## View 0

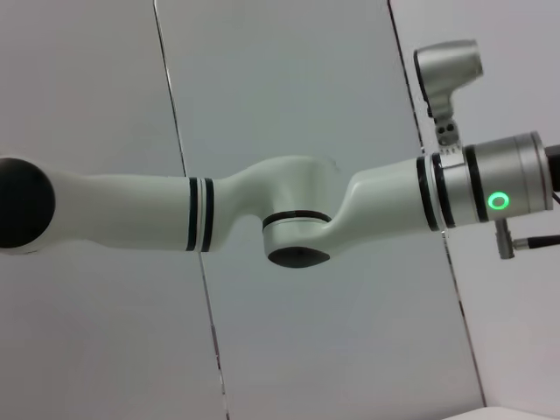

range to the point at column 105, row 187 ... 42 cm
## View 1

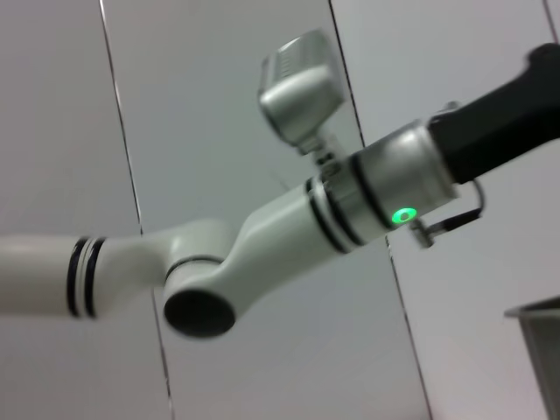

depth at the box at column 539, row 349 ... 34 cm
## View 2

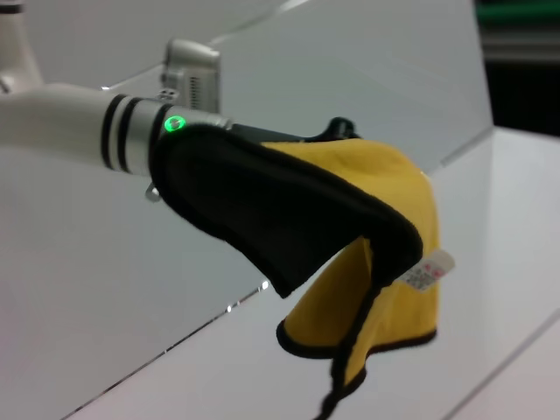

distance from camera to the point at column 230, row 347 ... 85 cm
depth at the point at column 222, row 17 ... 79 cm
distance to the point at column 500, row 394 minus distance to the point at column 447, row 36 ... -40 cm
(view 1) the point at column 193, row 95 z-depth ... 87 cm
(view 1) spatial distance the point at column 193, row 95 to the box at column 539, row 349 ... 67 cm
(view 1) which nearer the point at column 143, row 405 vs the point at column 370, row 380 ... the point at column 143, row 405
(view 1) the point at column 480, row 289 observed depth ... 78 cm
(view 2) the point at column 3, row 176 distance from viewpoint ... 69 cm
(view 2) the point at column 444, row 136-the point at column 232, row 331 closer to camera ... the point at column 232, row 331
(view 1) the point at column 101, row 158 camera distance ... 79 cm
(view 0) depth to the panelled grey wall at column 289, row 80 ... 89 cm
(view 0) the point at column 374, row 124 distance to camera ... 92 cm
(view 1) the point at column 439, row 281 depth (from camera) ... 85 cm
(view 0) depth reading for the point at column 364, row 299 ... 86 cm
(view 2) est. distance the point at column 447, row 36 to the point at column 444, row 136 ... 20 cm
